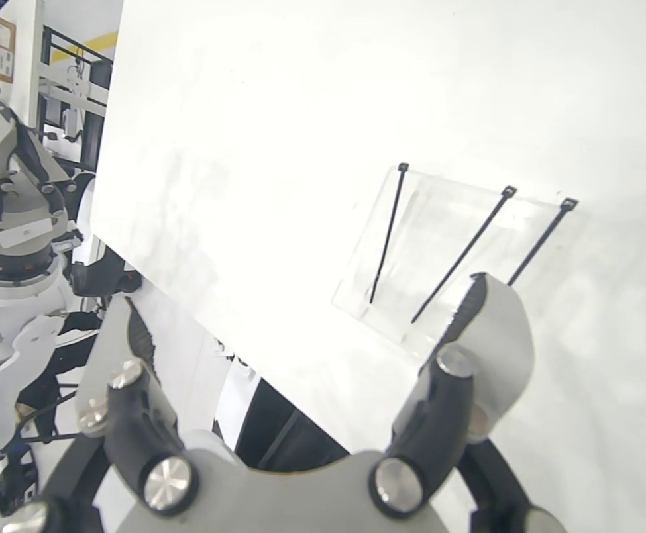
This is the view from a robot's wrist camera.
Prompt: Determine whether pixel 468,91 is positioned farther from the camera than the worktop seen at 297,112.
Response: no

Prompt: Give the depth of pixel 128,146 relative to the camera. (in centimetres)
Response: 46.6

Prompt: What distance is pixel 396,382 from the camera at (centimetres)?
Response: 21.2

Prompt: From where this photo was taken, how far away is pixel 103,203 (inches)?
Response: 20.3

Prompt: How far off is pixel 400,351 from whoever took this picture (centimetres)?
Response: 21.2

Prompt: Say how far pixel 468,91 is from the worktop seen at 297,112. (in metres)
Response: 0.141

